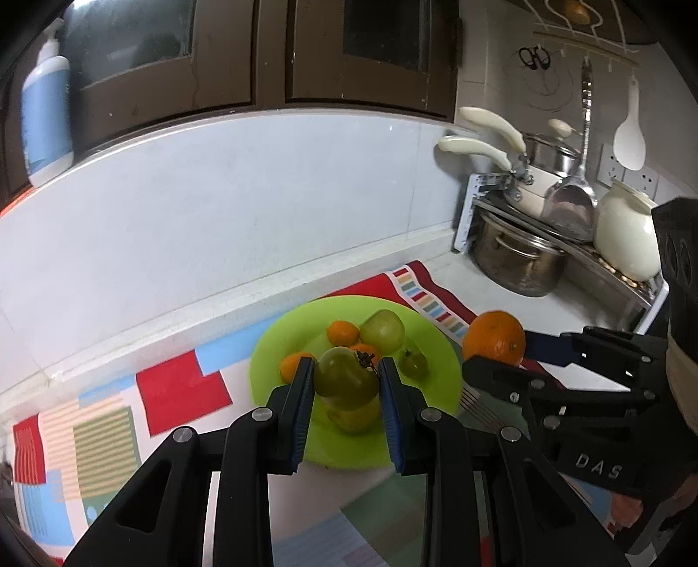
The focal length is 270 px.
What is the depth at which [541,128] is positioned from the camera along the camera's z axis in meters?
0.34

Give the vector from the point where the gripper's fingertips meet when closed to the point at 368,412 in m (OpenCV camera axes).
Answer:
(0.019, 0.060, 0.073)

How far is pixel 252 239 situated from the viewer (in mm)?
280

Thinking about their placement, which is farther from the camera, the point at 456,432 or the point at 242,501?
the point at 456,432

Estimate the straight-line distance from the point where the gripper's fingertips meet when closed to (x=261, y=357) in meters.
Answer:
0.17

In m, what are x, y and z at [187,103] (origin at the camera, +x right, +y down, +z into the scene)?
(-0.174, -0.213, 0.199)

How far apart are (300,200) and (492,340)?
245 millimetres

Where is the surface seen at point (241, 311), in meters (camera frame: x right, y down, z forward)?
(-0.123, 0.019, 0.301)

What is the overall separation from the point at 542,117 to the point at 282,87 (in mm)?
472

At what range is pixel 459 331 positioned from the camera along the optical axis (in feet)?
1.10

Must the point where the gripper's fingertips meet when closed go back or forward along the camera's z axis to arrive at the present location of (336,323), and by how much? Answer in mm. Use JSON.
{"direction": "forward", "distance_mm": 166}

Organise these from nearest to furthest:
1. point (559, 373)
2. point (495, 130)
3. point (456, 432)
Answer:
point (456, 432), point (559, 373), point (495, 130)

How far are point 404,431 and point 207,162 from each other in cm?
25.8

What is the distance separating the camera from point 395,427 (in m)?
0.08

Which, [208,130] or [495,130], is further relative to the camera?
[495,130]

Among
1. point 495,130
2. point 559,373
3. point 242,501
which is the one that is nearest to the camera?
point 242,501

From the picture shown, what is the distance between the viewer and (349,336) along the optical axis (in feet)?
0.95

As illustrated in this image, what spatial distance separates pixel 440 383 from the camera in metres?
0.26

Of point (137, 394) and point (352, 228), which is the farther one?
point (352, 228)

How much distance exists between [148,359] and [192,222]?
0.17m

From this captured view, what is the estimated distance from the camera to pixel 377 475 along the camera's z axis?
0.19 meters

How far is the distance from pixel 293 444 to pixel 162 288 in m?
0.25

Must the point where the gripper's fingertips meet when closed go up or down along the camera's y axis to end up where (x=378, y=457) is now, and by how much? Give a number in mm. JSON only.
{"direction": "down", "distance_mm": 100}

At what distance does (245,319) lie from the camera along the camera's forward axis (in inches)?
12.12

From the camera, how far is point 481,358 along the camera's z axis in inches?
4.96

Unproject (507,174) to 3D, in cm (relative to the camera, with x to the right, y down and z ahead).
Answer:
(34.4, -26.0, 45.4)
